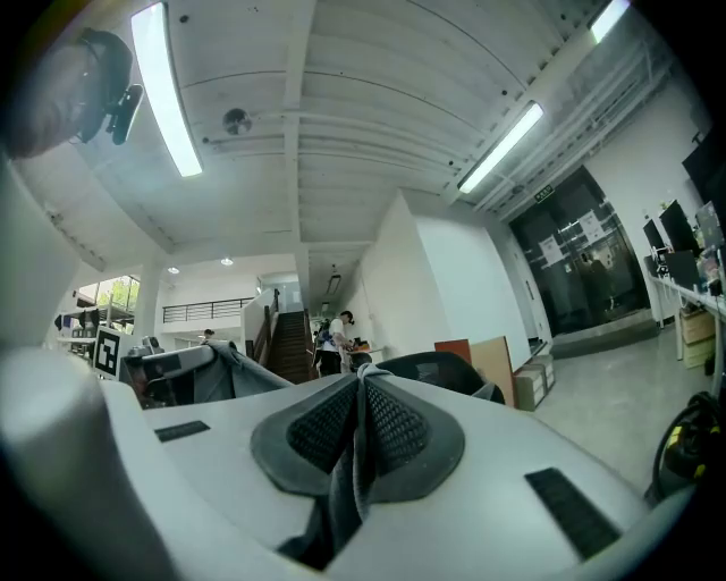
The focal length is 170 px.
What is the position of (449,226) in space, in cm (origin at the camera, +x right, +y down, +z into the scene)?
(114.4, -82.2, 201.5)

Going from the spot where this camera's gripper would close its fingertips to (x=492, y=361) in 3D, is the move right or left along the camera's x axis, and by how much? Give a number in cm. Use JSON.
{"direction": "right", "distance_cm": 122.4}

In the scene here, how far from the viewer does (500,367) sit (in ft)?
4.268

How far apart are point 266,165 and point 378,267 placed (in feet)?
7.026

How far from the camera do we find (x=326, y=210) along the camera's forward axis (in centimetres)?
218.0

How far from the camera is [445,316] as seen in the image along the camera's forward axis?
153.0 cm

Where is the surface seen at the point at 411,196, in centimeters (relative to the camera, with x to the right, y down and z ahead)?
(63.3, -119.2, 200.2)

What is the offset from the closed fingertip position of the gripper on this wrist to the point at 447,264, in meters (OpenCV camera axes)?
(0.941, -0.321, 1.639)

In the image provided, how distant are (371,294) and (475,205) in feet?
7.877

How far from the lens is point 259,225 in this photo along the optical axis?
2.106 meters

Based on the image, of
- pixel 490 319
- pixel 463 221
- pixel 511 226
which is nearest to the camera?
pixel 490 319

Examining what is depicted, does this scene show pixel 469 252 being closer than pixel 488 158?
No

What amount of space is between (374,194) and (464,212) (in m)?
1.425

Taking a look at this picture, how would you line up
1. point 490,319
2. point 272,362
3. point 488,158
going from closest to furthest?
1. point 488,158
2. point 490,319
3. point 272,362

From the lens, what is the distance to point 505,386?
4.080 feet

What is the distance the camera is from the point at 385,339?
2.866m

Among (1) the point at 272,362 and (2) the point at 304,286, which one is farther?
(1) the point at 272,362

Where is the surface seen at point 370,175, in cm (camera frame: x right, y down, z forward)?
(9.7, -132.2, 176.7)

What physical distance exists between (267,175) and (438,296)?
2.153 m

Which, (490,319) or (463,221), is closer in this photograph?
(490,319)

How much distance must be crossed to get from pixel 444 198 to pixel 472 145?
32.51 inches

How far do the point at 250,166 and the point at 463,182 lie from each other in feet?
7.175

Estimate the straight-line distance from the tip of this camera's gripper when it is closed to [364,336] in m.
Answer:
3.910

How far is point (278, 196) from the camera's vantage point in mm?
1770

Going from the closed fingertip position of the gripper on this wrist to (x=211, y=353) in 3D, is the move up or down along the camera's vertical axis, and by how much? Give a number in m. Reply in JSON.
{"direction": "down", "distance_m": 0.035}

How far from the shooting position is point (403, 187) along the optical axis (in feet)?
6.625

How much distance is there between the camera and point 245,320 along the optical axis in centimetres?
358.2
